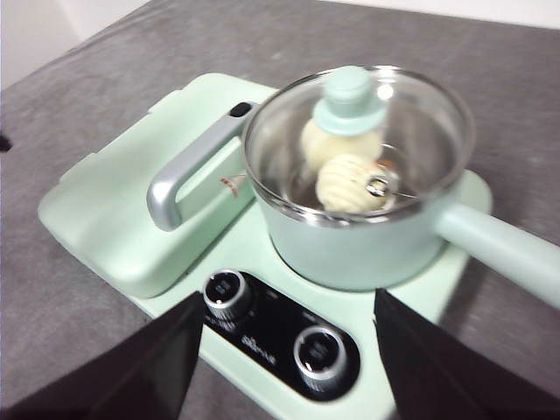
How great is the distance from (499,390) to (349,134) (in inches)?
7.99

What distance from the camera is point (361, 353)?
266 millimetres

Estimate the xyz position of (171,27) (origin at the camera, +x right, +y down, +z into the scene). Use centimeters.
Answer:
(-22.9, -36.1, 79.0)

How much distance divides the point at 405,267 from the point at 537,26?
0.524 meters

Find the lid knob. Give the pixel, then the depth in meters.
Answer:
[350,101], 0.247 meters

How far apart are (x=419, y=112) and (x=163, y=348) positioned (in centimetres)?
26.8

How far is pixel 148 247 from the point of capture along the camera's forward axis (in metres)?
0.313

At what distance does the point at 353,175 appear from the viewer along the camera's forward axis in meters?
0.281

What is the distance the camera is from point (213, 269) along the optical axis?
329mm

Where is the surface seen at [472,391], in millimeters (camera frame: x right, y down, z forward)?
(33, 32, 70)

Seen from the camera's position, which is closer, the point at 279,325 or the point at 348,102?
the point at 348,102

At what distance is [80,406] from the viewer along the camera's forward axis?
0.067 meters

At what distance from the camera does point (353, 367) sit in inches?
10.12

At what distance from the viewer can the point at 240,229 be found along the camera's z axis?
13.85 inches

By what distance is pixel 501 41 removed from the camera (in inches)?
22.66

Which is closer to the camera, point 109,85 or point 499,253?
point 499,253

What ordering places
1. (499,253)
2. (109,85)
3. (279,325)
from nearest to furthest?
(499,253) < (279,325) < (109,85)

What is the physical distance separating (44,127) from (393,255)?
59.8 centimetres
